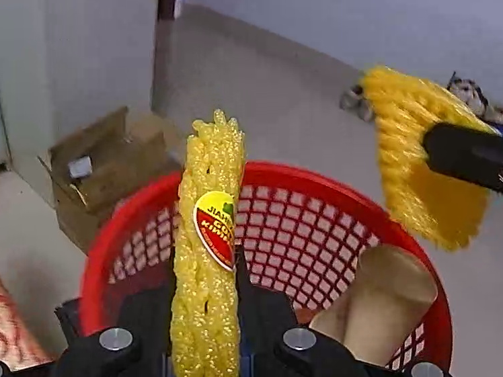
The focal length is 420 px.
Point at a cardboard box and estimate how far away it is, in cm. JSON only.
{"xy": [126, 148], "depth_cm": 98.0}
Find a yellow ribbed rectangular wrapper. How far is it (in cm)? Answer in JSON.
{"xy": [204, 333], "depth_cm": 7.6}
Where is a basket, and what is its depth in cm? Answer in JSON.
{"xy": [304, 230], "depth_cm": 29.7}
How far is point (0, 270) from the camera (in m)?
0.936
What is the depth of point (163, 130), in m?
1.012
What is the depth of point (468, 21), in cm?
137.5
